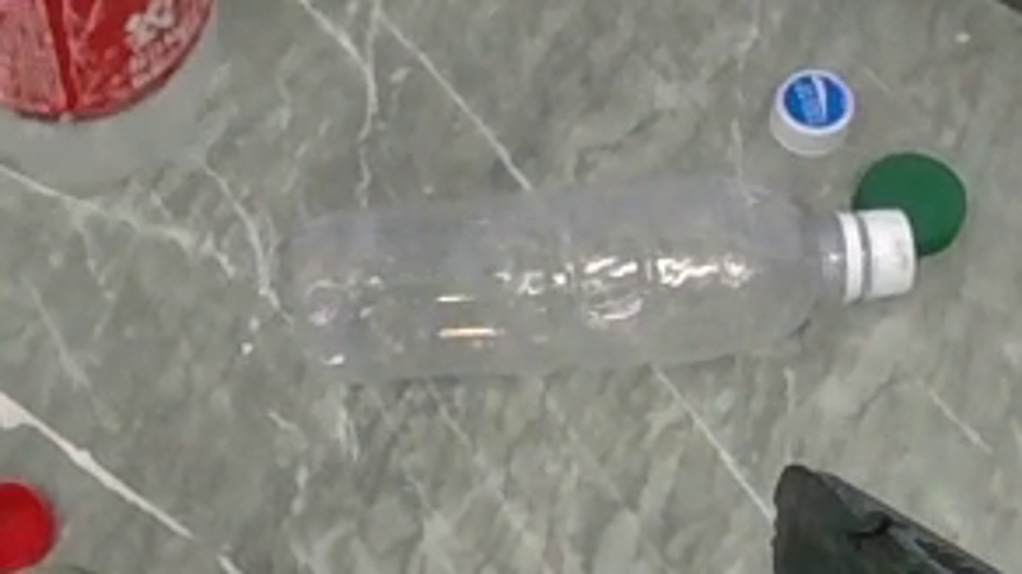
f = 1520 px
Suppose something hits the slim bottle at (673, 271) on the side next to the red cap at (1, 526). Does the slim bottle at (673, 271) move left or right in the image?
right

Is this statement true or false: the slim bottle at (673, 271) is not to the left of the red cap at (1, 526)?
true

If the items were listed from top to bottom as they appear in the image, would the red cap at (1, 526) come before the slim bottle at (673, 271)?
no

